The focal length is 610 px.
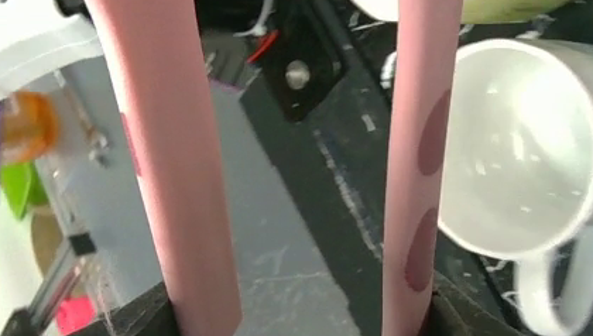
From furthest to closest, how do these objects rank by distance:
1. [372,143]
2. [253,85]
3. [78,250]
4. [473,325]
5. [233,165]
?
[78,250], [233,165], [253,85], [372,143], [473,325]

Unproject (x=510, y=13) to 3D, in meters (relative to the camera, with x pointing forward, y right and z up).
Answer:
(0.258, 0.091, 0.065)

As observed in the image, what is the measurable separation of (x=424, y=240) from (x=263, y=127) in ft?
1.282

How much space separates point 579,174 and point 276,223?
287 millimetres

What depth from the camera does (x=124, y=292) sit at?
2.425ft

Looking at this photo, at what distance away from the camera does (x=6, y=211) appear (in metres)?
2.371

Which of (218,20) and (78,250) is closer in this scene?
(218,20)

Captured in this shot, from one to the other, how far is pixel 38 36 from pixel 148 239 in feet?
1.125

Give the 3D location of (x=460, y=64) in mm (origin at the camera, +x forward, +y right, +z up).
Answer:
(247, 67, 42)

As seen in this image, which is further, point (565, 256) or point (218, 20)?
point (218, 20)

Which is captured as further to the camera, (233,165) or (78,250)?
(78,250)

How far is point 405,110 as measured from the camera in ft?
0.312

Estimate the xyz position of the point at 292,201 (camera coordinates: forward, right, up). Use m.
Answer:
(0.475, -0.002, -0.026)

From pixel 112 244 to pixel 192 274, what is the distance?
0.669 metres

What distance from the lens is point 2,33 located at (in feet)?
1.197

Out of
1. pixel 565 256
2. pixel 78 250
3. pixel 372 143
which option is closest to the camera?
pixel 565 256

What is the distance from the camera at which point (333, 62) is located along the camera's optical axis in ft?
1.366

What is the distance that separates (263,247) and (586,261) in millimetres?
293

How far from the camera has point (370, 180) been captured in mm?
412

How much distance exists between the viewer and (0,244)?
229.9 cm

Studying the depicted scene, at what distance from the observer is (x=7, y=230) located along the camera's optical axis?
233.4 centimetres

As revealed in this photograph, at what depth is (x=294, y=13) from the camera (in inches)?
17.29

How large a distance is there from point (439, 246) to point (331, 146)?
0.108 metres
